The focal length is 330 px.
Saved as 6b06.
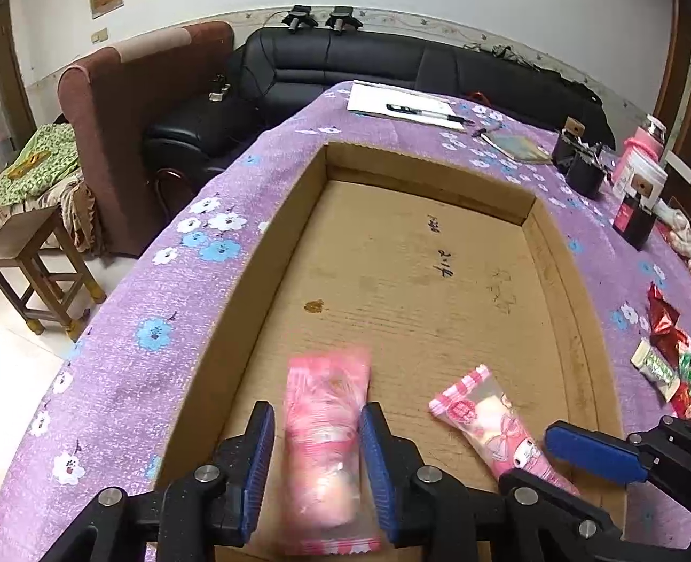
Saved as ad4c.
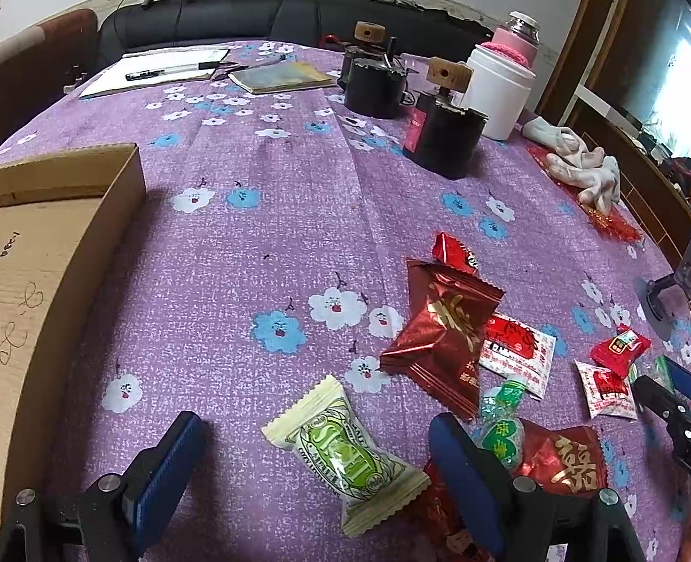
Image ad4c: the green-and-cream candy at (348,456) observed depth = 10 centimeters
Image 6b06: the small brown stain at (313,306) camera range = 19 centimeters
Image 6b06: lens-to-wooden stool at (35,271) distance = 71 centimeters
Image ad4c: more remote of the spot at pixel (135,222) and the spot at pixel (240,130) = the spot at pixel (240,130)
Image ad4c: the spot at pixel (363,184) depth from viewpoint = 22 centimeters
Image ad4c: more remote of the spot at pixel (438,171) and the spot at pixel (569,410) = the spot at pixel (438,171)
